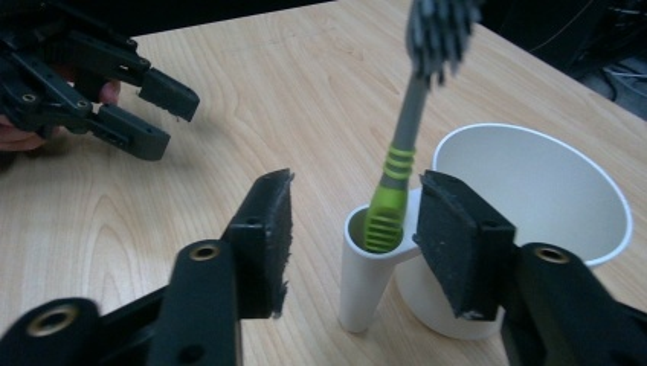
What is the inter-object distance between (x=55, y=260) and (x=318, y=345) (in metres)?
0.17

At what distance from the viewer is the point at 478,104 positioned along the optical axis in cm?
33.0

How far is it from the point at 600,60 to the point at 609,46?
0.08m

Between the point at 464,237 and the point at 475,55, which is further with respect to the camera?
the point at 475,55

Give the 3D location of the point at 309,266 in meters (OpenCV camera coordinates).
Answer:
(-0.009, 0.054, 0.213)

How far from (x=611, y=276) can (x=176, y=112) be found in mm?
322

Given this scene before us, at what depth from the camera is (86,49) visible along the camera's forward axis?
0.723ft

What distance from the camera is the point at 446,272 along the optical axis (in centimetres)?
8.2

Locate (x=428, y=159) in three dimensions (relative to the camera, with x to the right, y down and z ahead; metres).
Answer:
(0.088, -0.020, 0.279)

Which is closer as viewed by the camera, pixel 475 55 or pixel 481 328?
pixel 481 328

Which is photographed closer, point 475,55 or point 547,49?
point 475,55

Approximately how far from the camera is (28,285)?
199 millimetres

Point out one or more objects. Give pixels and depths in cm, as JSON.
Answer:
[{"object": "narrow white tube", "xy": [359, 281], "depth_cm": 13.1}, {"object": "green-handled grey toothbrush", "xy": [400, 171], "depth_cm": 8.5}, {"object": "white paper cup", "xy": [536, 206], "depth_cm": 17.0}]

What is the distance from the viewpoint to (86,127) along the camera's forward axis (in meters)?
0.19

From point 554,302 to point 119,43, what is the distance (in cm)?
28.8

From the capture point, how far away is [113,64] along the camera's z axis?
0.760 ft

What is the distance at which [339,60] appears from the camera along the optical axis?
1.236 ft

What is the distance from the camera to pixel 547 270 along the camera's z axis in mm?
62
